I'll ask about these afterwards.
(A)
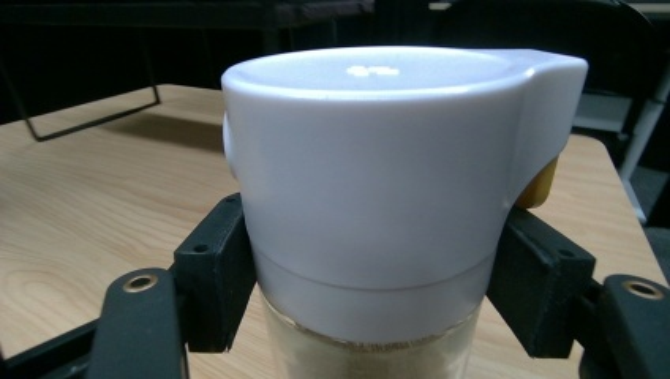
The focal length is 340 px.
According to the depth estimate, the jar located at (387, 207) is 55 millimeters from the camera.
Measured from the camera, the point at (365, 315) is 66 millimeters away.
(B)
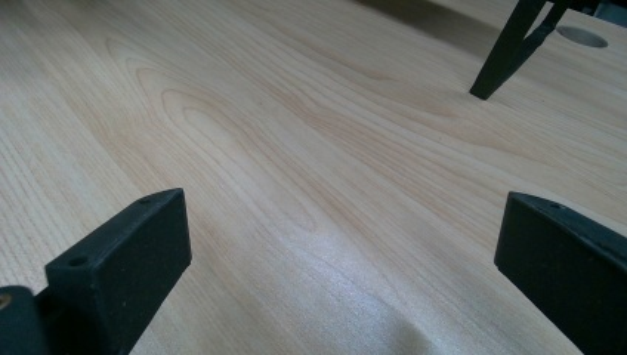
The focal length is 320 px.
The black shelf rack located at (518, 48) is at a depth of 149 millimeters.
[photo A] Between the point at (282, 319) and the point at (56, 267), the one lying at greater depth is the point at (56, 267).
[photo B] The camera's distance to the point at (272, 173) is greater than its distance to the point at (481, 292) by 21 millimeters.
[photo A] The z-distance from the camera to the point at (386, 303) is 65 millimeters.
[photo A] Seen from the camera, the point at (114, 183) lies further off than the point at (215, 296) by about 269 millimeters.
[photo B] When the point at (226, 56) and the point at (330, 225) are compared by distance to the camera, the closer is the point at (330, 225).
